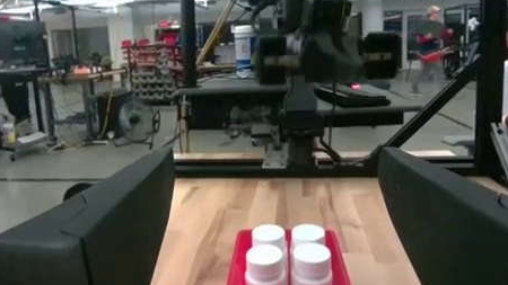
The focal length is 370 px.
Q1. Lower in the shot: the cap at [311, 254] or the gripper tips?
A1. the cap at [311, 254]

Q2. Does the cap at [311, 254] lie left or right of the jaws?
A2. right

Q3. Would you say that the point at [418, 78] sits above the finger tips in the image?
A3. yes

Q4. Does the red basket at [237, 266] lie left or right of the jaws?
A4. left

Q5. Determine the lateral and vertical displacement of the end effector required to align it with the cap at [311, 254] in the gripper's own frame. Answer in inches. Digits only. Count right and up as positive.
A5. [2, -8]

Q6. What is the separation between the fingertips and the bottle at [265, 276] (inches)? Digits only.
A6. 11

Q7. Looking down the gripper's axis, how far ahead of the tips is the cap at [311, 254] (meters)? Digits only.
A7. 0.19

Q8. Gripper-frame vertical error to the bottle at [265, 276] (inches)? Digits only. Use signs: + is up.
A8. -9

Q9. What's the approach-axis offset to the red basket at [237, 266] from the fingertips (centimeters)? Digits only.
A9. 21

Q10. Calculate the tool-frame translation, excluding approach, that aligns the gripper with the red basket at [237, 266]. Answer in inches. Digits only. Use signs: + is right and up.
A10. [-1, -10]

